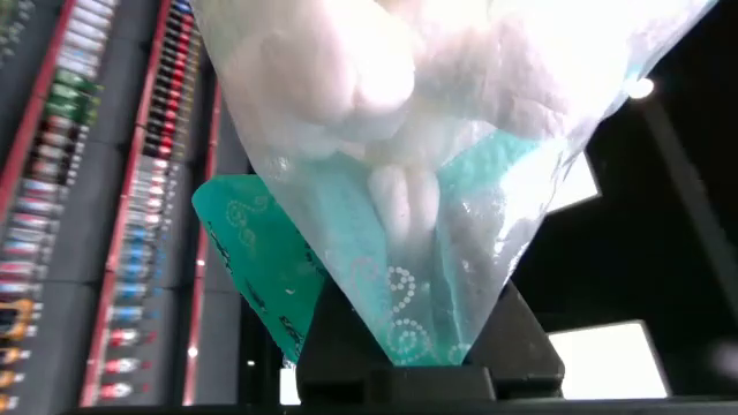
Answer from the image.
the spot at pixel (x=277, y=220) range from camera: 93 mm
